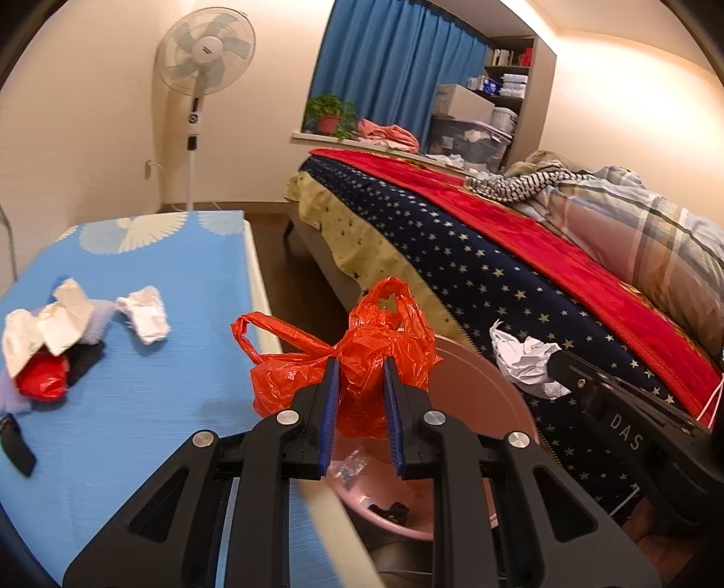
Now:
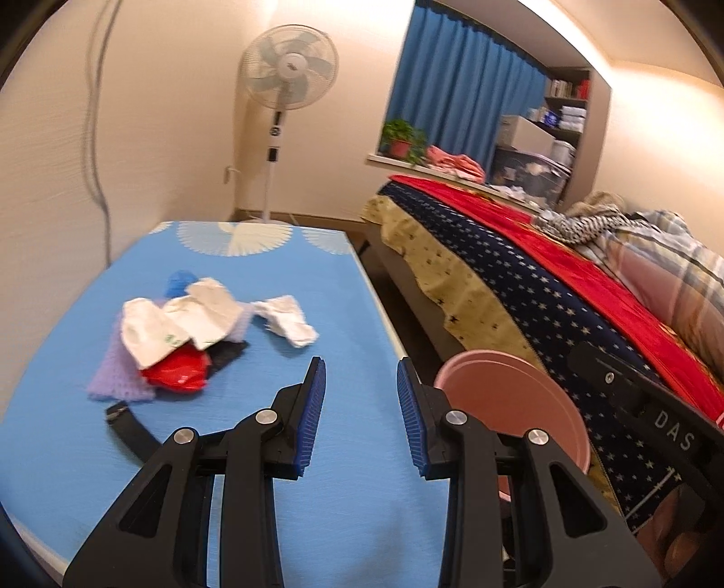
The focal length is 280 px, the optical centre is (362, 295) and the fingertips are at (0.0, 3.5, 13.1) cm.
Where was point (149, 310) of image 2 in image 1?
[22, 320]
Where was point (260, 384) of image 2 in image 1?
[117, 388]
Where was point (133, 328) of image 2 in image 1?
[10, 339]
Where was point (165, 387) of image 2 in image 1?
[33, 397]
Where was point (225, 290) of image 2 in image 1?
[79, 290]
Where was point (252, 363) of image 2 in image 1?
[112, 365]
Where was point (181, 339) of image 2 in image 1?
[37, 346]
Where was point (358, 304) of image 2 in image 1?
[232, 287]
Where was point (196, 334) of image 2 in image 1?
[51, 339]
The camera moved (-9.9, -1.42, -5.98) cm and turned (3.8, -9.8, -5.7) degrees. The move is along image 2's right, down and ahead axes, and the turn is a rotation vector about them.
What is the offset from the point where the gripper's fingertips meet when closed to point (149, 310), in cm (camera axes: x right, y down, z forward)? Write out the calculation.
Same point in image 1: (22, 320)
Lens distortion: too large to triangulate
Depth by eye ≈ 22.1 cm
Right of the camera ≈ -21.5 cm
Down from the camera ≈ 1.5 cm
From the fingertips = (right, down, depth) - fingertips = (-21.5, 1.5, 22.1) - (0.0, 3.5, 13.1) = (-21.5, -2.0, 9.0) cm
Between the fingers? no
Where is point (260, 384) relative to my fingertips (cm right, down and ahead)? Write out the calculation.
Same point in image 1: (117, 388)
Lens distortion: too large to triangulate
Depth by eye ≈ 25.2 cm
Right of the camera ≈ -10.0 cm
Down from the camera ≈ 8.7 cm
From the fingertips = (right, down, depth) - fingertips = (-10.0, 8.7, 25.2) - (0.0, 3.5, 13.1) = (-10.0, 5.2, 12.1) cm
Between the fingers? no
